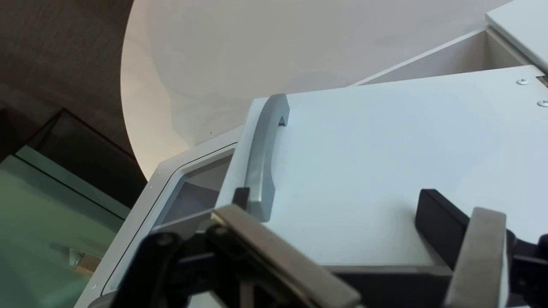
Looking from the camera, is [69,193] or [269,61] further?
[69,193]

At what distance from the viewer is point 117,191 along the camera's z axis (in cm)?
193.8

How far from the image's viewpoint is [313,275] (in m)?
0.082

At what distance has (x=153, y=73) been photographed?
20.19 inches

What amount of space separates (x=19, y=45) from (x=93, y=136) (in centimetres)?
51.9

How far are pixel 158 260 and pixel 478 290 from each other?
8.5 cm

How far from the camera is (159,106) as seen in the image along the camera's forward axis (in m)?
0.555

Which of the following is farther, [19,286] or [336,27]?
[19,286]

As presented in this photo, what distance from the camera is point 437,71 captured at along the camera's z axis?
369mm

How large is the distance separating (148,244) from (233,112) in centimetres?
45.2

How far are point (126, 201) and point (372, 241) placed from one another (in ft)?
6.703

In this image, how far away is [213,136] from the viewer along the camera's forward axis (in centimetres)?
57.7

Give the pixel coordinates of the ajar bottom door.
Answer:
(376, 149)

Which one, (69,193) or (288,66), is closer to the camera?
(288,66)

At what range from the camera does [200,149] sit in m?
0.459

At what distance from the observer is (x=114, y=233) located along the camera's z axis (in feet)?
4.808

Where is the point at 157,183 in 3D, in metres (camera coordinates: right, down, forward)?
(-0.174, 0.042, 0.464)

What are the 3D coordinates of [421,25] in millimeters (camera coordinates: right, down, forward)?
(192, -172, 412)
